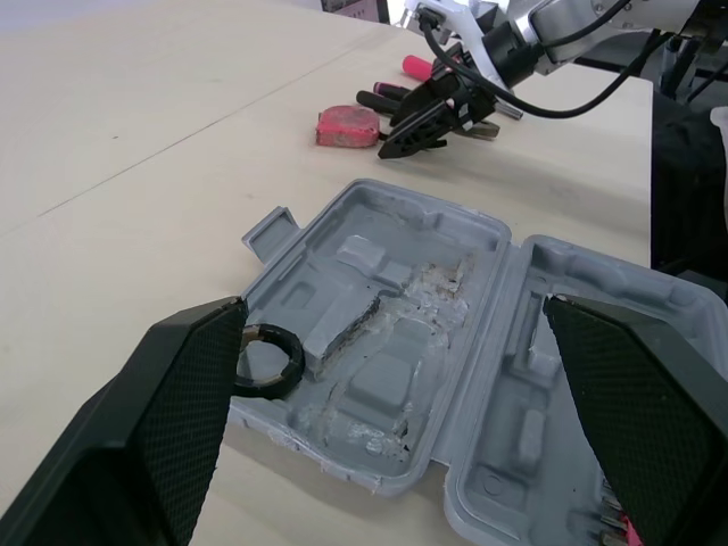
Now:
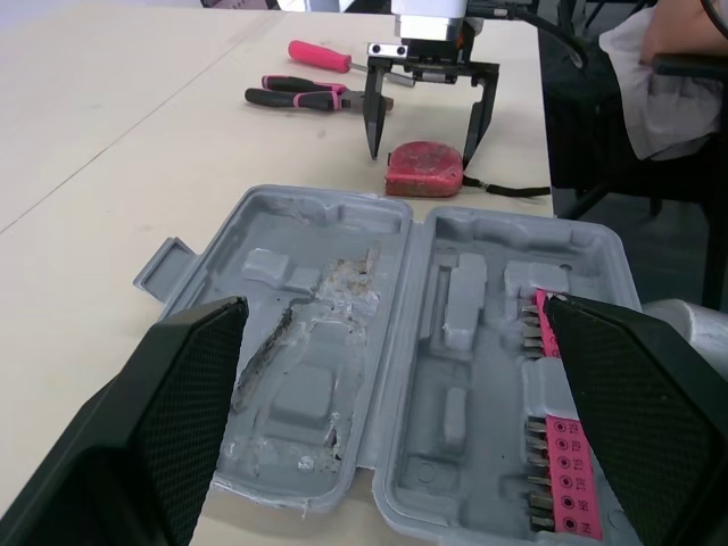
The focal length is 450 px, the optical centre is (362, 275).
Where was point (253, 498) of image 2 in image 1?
[323, 464]
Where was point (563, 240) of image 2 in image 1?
[662, 295]
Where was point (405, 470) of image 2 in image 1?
[473, 477]
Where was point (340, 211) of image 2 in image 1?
[438, 219]
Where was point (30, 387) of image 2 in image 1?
[127, 313]
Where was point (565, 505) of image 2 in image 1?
out of view
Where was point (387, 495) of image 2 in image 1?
[459, 493]
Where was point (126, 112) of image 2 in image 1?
[246, 90]
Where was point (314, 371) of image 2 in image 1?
[394, 361]
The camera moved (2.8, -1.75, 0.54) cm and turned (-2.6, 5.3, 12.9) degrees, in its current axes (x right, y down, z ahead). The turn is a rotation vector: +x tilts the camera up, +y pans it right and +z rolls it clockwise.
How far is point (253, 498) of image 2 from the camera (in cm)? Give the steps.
Same point in image 1: (323, 464)
Lens distortion: small
With the camera's turn undone = (323, 464) rotated by (2.6, -5.3, -12.9) degrees = (323, 450)
Shift in x = 323 - 253 = 70 px
Pixels from centre = 323 - 362 = -39 px
Depth = (focal length * move right - pixels from centre * move ahead) / shift = (450 * 2.8 - (-39) * 0.54) / 70 = (1260 - (-21.06)) / 70 = 1281.06 / 70 = 18.3 cm
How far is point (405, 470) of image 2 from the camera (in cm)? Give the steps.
Same point in image 1: (473, 477)
Lens distortion: small
With the camera's turn undone = (473, 477) rotated by (2.6, -5.3, -12.9) degrees = (467, 425)
Shift in x = 467 - 405 = 62 px
Pixels from centre = 467 - 362 = 105 px
Depth = (focal length * move right - pixels from centre * move ahead) / shift = (450 * 2.8 - 105 * 0.54) / 62 = (1260 - 56.7) / 62 = 1203.3 / 62 = 19.4 cm
